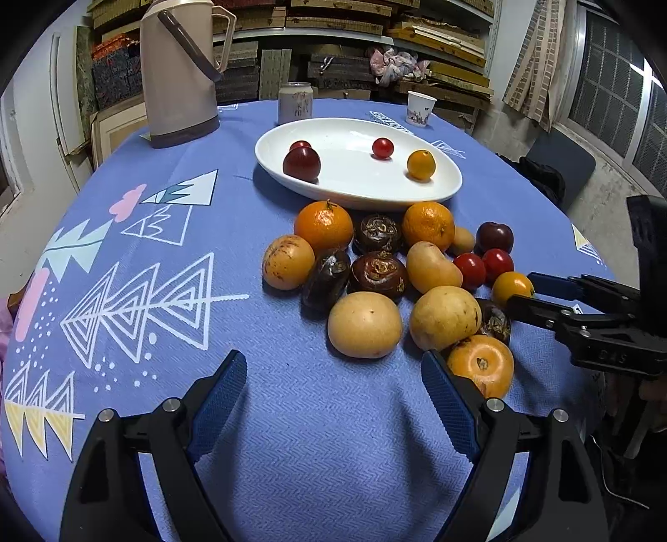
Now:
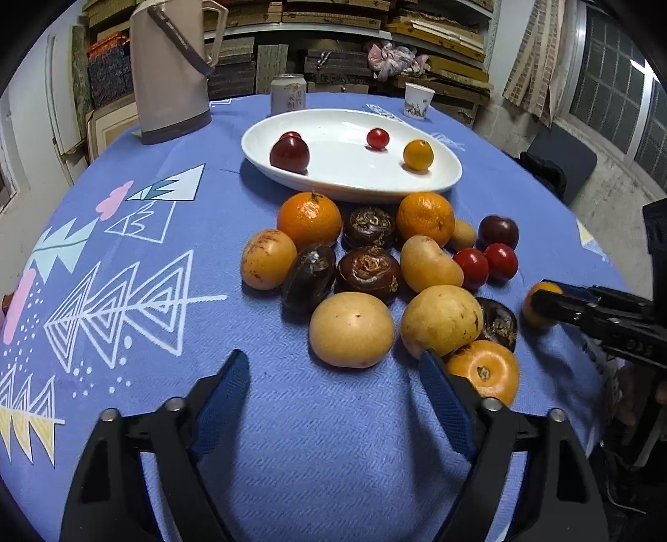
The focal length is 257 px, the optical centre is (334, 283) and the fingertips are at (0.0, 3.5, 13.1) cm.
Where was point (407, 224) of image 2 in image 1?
[411, 231]
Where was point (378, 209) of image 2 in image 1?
[386, 217]
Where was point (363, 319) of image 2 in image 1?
[376, 315]
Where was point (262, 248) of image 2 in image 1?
[284, 252]
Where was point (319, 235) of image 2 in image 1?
[334, 241]
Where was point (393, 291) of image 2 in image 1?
[400, 291]
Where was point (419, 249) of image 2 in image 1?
[423, 254]
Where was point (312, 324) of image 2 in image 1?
[330, 320]
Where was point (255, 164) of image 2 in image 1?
[269, 171]
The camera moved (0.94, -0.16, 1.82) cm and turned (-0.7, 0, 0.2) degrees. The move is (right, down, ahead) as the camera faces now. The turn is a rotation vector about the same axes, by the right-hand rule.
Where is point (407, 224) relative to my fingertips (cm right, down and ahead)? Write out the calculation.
Same point in image 1: (411, 231)
Lens distortion: small
Corrected for the turn = (411, 231) rotated by (0.7, 0, -0.2) degrees = (411, 227)
Parallax in x = 411 - 407 = 4 px, too small to triangulate
Depth by eye ≈ 17.8 cm
Right of the camera ≈ 5.3 cm
Down from the camera ≈ -4.3 cm
From the fingertips = (right, down, depth) - fingertips = (5.3, -4.3, 17.8) - (0.0, 3.5, 13.1) = (5.3, -7.8, 4.7) cm
Between the fingers? no
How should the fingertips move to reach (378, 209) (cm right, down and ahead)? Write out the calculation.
Same point in image 1: (386, 217)
Lens distortion: small
Corrected for the turn = (386, 217) rotated by (0.7, 0, -0.2) degrees = (386, 213)
Parallax in x = 386 - 378 = 8 px, too small to triangulate
Depth by eye ≈ 19.2 cm
Right of the camera ≈ 3.4 cm
Down from the camera ≈ -5.8 cm
From the fingertips = (right, down, depth) - fingertips = (3.4, -5.8, 19.2) - (0.0, 3.5, 13.1) = (3.4, -9.3, 6.1) cm
Between the fingers? no
